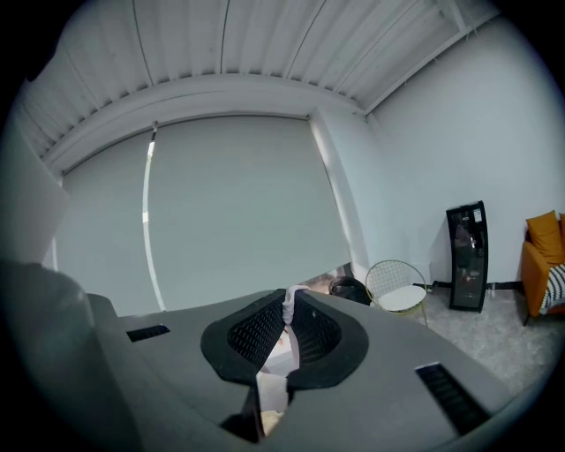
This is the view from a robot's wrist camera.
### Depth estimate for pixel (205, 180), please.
91.7cm

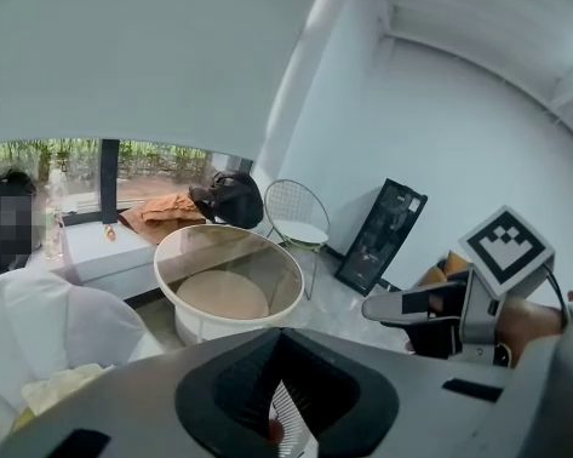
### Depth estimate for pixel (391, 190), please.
142.7cm

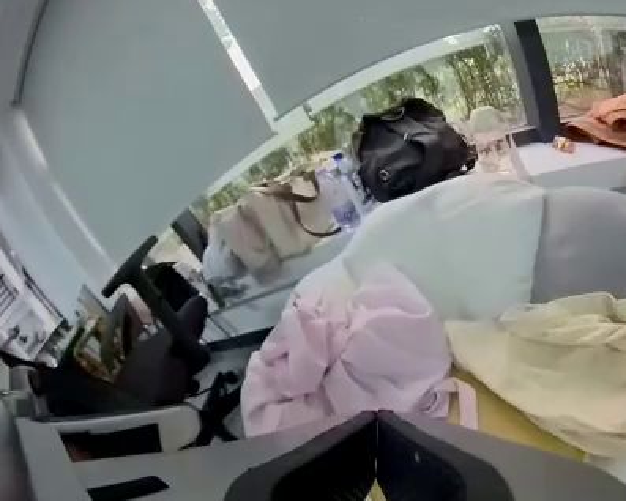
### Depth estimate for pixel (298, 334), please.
37.4cm

